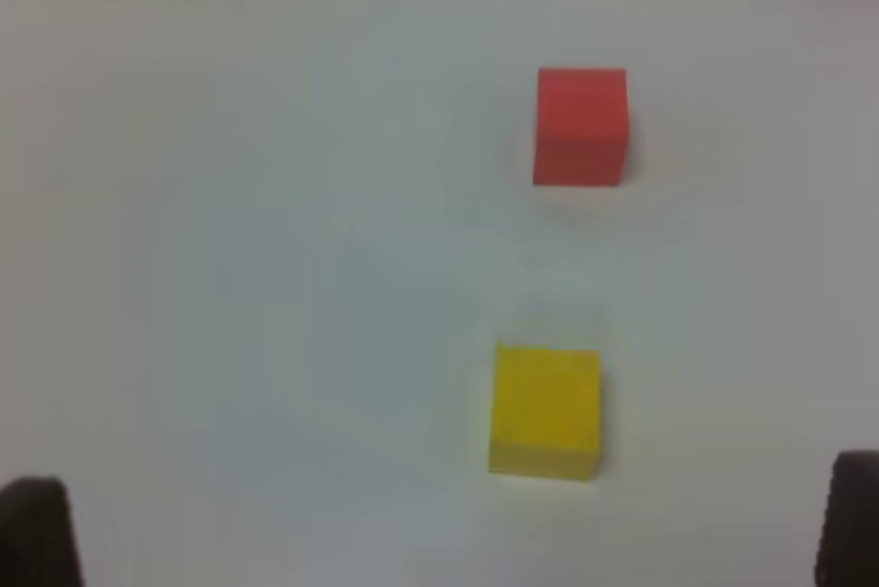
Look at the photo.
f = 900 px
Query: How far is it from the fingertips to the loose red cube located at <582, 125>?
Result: 31.4 cm.
